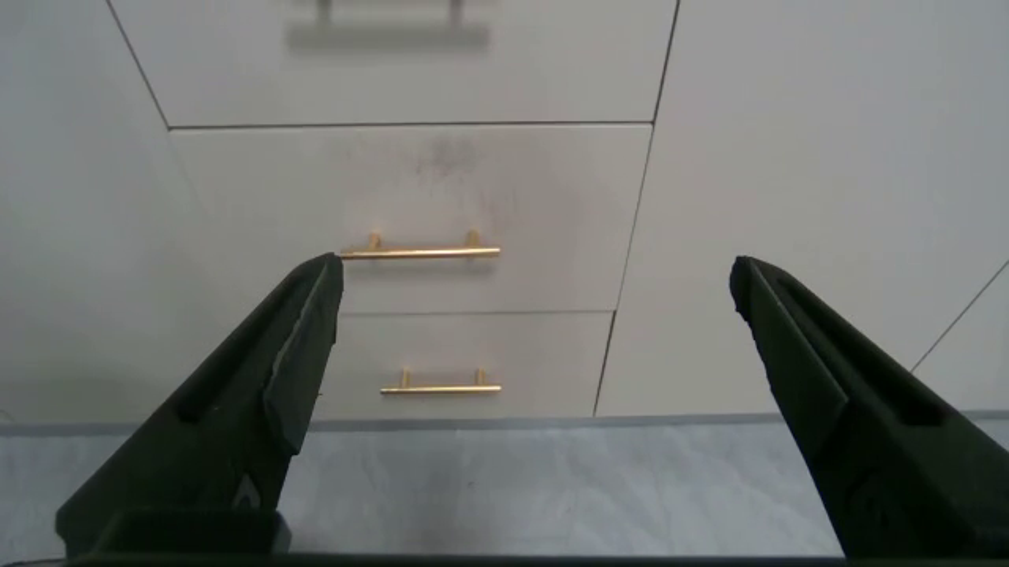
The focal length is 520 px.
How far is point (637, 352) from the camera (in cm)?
60.1
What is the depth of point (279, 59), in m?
0.364
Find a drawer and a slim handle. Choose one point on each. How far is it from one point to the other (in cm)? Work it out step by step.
Drawer: at (249, 62), depth ≈ 36.5 cm
Slim handle: at (481, 388), depth ≈ 61.1 cm
Gap across the image ≈ 32.0 cm
Depth gap = 61.1 - 36.5 = 24.6 cm
Total distance = sqrt(gap across the image^2 + depth gap^2) = sqrt(32.0^2 + 24.6^2) = 40.4 cm
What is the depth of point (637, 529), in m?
0.678
